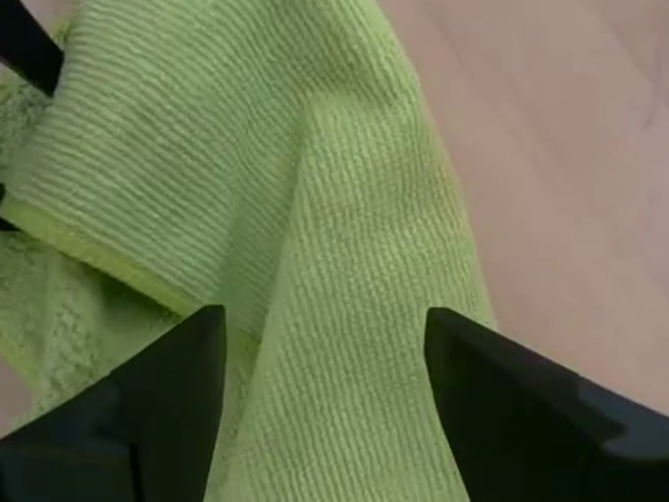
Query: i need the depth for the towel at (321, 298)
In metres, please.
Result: 0.129 m.
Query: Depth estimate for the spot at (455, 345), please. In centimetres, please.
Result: 9.4 cm.
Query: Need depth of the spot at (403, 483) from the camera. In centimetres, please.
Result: 13.6 cm.
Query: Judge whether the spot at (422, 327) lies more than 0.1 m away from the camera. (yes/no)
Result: Yes.
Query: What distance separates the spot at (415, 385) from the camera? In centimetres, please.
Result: 13.9 cm.
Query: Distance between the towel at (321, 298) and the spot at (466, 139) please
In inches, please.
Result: 2.8 in.
